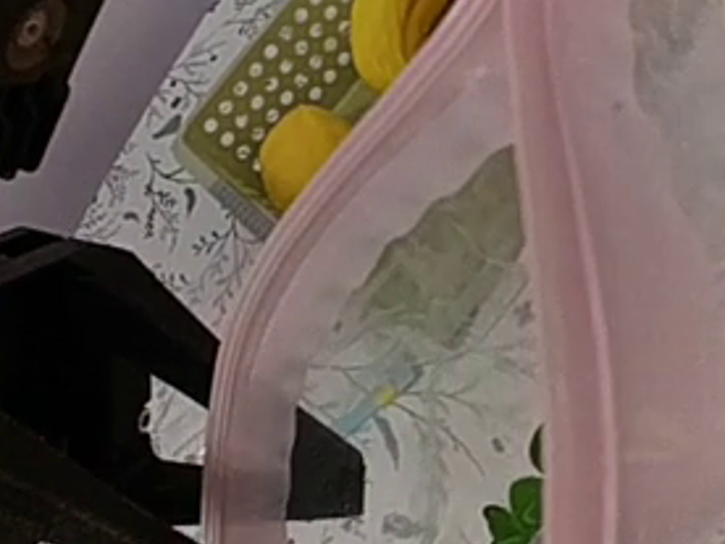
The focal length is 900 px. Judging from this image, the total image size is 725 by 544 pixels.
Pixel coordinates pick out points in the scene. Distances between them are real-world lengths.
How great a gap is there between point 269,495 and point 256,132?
16.88 inches

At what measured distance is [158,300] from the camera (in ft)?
0.628

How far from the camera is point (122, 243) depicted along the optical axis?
0.676 meters

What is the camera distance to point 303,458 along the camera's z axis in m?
0.173

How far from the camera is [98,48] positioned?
0.747 meters

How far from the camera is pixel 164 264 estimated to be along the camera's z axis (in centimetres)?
63.5

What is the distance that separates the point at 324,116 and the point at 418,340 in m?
0.143

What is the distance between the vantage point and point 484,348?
455mm

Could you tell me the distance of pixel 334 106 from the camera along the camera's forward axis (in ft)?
1.932

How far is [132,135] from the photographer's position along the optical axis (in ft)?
2.403

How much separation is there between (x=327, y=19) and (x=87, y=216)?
0.951ft

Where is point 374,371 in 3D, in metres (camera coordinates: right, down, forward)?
(0.006, 0.053, 0.479)

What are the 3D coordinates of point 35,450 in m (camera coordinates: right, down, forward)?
(-0.053, 0.029, 0.136)

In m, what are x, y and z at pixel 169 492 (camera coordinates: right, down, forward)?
(-0.045, 0.051, 0.199)

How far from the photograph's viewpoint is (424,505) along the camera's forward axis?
0.438 meters
